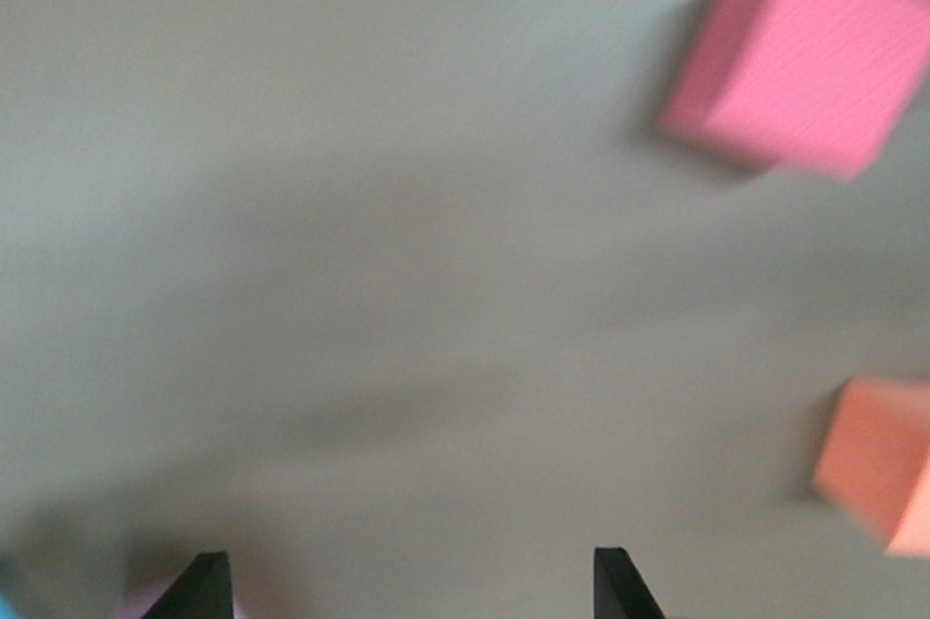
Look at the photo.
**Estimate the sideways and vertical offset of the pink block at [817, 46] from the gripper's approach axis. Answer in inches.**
5.5 inches to the right, 6.1 inches up.

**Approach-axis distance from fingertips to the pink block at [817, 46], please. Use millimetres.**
About 71 millimetres.

